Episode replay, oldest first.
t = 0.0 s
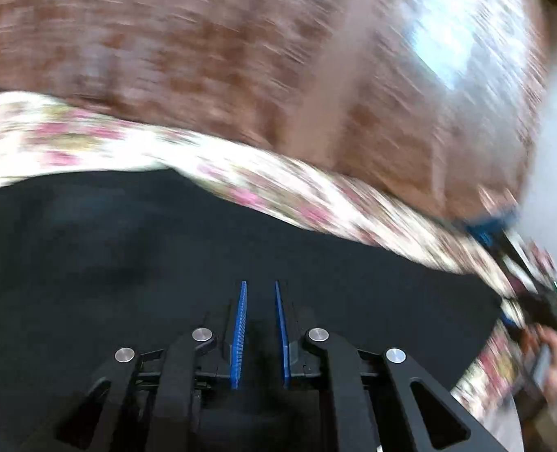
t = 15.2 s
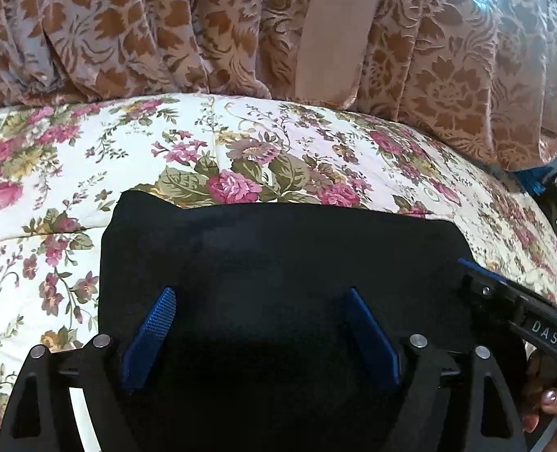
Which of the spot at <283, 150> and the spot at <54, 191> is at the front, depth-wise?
spot at <54, 191>

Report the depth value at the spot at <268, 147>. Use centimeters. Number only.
28

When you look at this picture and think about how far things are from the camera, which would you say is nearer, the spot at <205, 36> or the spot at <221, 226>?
spot at <221, 226>

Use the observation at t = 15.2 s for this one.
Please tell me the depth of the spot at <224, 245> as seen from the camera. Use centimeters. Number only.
15

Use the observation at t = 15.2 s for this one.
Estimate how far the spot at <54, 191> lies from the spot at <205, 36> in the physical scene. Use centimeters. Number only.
31

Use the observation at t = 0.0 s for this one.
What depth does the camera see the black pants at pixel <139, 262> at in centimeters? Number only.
13

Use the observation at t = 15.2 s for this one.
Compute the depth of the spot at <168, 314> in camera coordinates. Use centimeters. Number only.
10

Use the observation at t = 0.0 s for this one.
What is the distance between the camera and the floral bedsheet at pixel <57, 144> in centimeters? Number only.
24

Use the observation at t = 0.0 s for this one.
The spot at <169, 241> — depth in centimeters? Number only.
15

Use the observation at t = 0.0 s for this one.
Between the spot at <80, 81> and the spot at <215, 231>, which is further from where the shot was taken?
spot at <80, 81>

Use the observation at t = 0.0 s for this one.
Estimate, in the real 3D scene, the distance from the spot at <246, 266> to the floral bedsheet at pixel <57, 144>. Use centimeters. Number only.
33

